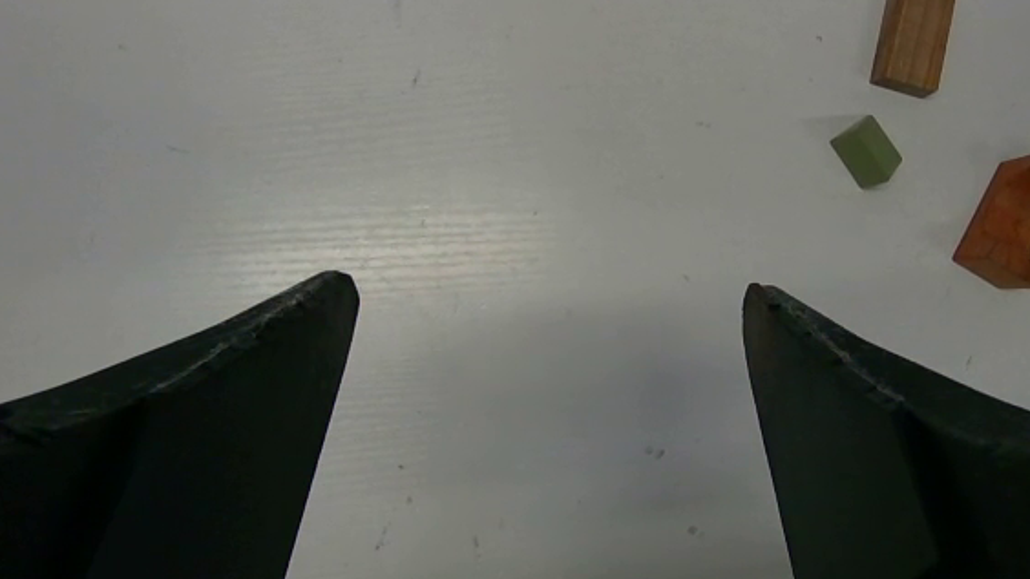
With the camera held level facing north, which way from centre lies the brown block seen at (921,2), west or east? east
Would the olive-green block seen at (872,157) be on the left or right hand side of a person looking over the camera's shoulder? right
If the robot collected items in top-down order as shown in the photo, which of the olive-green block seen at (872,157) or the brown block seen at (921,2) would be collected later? the olive-green block
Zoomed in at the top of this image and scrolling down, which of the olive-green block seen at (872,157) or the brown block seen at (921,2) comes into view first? the brown block
